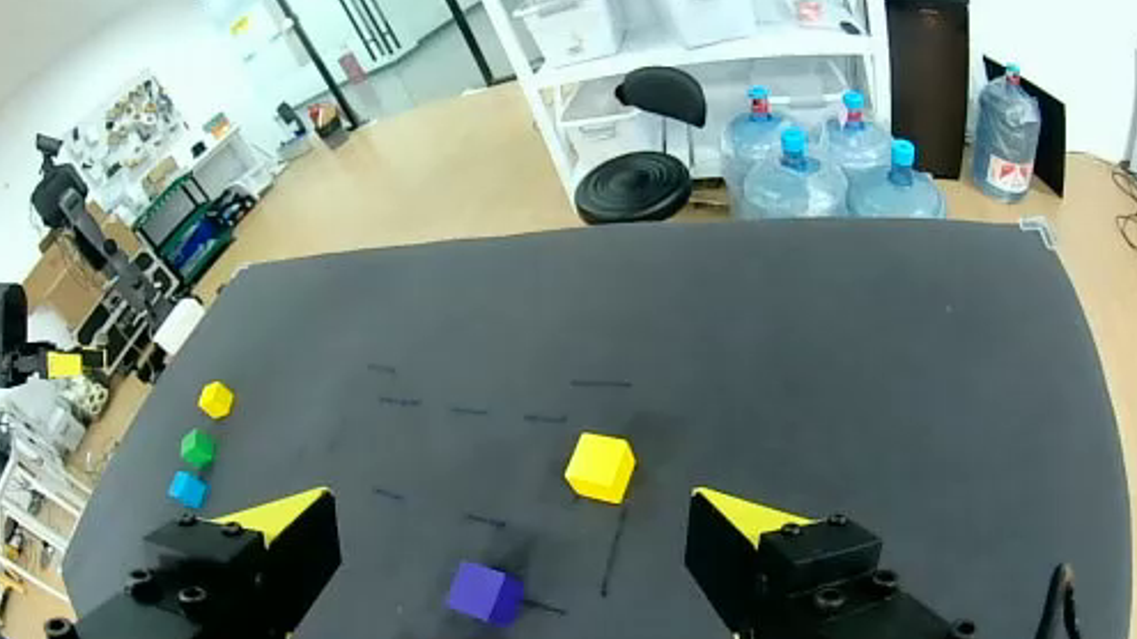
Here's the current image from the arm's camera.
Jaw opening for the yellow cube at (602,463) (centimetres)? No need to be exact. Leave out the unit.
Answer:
4
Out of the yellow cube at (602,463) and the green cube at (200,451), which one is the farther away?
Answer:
green cube
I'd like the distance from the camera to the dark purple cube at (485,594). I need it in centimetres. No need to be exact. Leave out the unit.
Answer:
24
